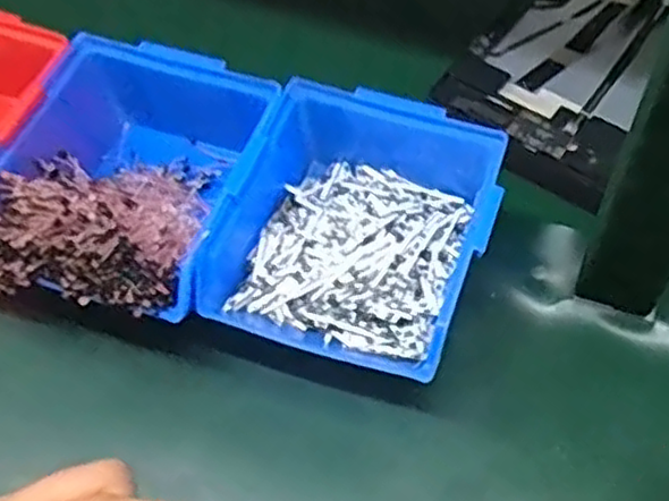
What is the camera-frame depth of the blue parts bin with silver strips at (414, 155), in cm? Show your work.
Edge pixels: (399, 97), (308, 353)
Actual span parallel to the image plane ≈ 14.3 cm
Span in the image = √((399 - 308)² + (353 - 97)²) = 272 px
Focal length ≈ 770 px
Distance = focal length · actual span / span in the image = 770 · 14.3 / 272 = 40.5 cm
